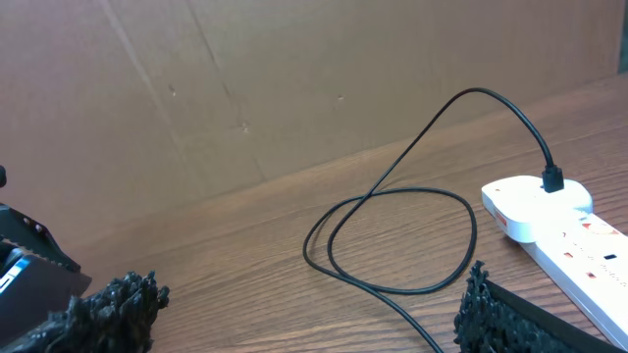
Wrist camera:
Query: Checking: how far is the spot at pixel (x=182, y=307) from the spot at pixel (x=321, y=200), in mm? A rough figure will do. Reply in plain English.
Result: I'd say 245 mm.
Query: So how far is the spot at pixel (x=139, y=149) from the spot at pixel (x=564, y=276), in mm? A rough figure will do. Reply in plain English.
Result: Just about 694 mm.
Query: How far does the spot at pixel (x=182, y=307) lie from the point of view of this shot, in mm? A rough figure will do. Reply in plain English.
Result: I'd estimate 399 mm.
